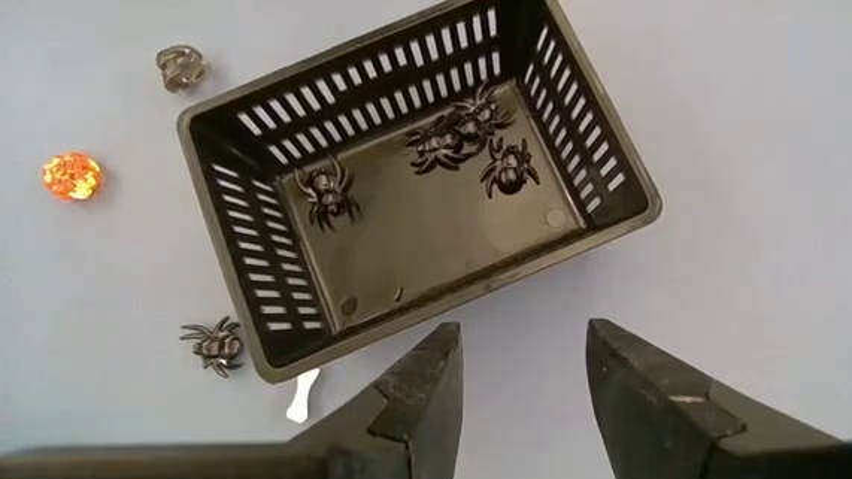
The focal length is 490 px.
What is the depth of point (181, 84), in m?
0.24
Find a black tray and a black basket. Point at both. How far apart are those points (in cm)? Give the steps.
Black tray: pixel (442, 230), depth: about 22.9 cm
Black basket: pixel (343, 99), depth: about 20.9 cm
Difference in the image plane: about 6.9 cm
Depth difference = 22.9 - 20.9 = 2.0 cm
Total distance = sqrt(difference in the image plane^2 + depth difference^2) = sqrt(6.9^2 + 2.0^2) = 7.2 cm
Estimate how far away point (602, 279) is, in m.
0.22
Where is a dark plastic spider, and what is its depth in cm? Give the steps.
Location: (509, 170)
Opposite edges: (497, 140), (514, 193)
Size in the image = sqrt((514 - 497)^2 + (193 - 140)^2) = 56 px
Physical size: about 2.7 cm
Depth = focal length * physical size / size in the image = 490 * 2.7 / 56 = 23.6 cm
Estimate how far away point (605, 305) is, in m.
0.22
